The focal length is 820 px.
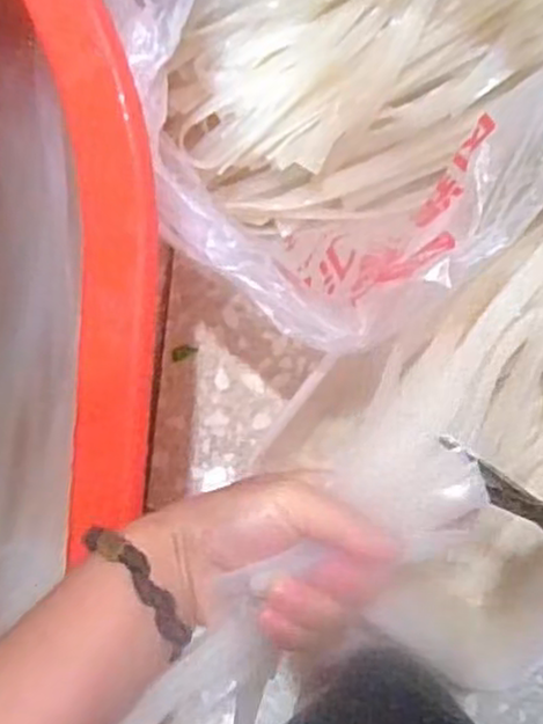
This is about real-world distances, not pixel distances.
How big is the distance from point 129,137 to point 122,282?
0.068m

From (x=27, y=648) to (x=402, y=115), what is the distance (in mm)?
352

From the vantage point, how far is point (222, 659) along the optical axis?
38.7 cm

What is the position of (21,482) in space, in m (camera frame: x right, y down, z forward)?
(-0.163, 0.080, 0.575)

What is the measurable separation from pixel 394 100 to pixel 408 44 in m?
0.032

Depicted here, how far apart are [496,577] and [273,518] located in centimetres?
24.6

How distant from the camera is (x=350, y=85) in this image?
0.495 meters

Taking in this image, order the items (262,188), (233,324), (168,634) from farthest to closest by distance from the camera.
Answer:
1. (233,324)
2. (262,188)
3. (168,634)

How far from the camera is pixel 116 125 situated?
0.398 meters

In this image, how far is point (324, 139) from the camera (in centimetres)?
51.4

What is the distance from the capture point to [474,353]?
1.718 feet

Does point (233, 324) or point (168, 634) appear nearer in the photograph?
point (168, 634)

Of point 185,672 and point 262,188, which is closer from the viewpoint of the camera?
point 185,672

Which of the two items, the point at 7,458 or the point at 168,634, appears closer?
the point at 168,634

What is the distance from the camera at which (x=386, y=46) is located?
1.583 feet

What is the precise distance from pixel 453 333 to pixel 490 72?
162mm

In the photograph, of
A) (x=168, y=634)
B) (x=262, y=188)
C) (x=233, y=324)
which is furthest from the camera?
(x=233, y=324)

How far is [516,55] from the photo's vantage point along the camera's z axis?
472mm

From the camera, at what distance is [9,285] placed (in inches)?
22.53

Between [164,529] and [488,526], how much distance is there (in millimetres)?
254

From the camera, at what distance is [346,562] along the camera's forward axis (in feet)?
1.250

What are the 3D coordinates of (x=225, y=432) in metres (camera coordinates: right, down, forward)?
(-0.031, 0.050, 0.596)

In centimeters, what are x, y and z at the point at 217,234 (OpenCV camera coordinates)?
(-2.7, -6.7, 43.8)
